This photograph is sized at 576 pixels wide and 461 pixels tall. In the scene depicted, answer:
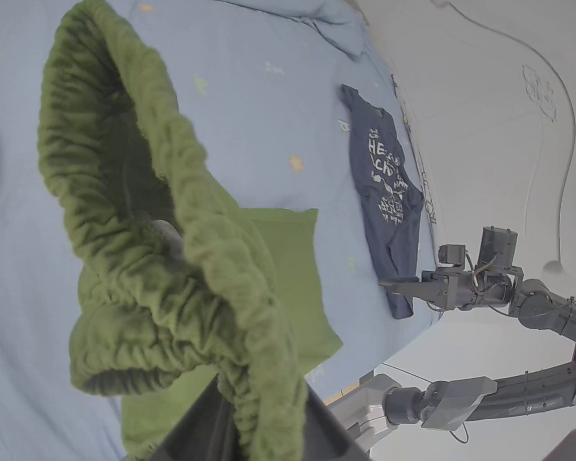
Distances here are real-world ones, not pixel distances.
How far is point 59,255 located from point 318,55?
2.577 feet

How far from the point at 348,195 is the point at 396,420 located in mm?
528

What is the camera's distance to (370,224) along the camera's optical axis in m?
0.530

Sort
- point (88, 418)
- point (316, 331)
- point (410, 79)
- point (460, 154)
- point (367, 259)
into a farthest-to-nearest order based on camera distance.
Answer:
point (410, 79), point (460, 154), point (367, 259), point (316, 331), point (88, 418)

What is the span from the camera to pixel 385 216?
592mm

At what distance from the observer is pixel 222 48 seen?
0.399m

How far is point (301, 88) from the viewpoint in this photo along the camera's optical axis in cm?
51.6

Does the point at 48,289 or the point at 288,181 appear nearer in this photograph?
the point at 48,289

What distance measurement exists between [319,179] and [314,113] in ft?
0.568

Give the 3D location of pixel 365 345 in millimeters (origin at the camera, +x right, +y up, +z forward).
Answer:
(182, -255, 475)

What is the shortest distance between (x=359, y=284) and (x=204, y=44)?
594 mm

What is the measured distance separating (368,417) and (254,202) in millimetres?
515

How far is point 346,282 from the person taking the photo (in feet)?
1.545

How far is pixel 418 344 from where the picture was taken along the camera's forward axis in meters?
0.683

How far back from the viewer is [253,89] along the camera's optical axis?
1.382ft

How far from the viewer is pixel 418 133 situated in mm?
892

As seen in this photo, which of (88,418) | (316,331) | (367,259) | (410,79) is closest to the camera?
(88,418)

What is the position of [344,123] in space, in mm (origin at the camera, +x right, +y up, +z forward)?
(155, 285, 592)

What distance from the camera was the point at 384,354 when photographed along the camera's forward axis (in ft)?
1.685

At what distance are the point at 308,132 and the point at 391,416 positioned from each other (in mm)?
656

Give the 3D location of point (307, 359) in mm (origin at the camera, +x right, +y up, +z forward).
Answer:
(36, -208, 343)

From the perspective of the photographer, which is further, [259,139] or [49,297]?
[259,139]

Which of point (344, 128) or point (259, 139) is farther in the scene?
point (344, 128)
